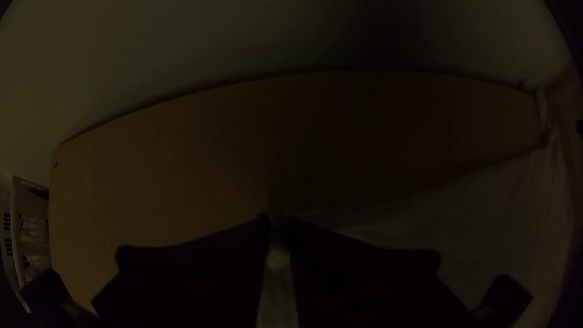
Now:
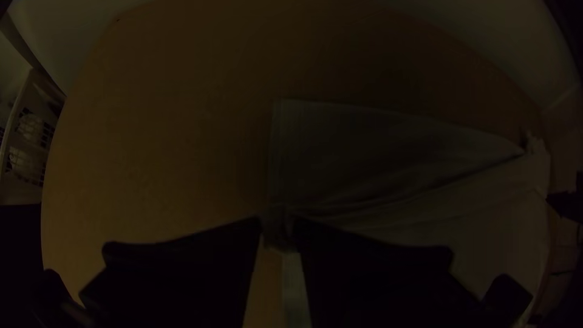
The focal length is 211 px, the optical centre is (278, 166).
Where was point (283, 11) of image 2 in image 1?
[228, 169]
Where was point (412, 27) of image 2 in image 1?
[447, 100]
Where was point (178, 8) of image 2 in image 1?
[99, 161]
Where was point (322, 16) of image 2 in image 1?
[297, 164]
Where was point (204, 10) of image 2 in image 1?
[124, 173]
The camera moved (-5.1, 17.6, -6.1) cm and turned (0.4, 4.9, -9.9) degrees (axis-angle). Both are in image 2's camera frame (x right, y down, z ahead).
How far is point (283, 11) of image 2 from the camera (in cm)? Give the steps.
Match in image 1: (228, 169)
Lens distortion: too large to triangulate
Estimated depth ≈ 19.4 cm
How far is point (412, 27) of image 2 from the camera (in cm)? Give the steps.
Match in image 1: (447, 100)
Lens distortion: too large to triangulate
Estimated depth ≈ 21.3 cm
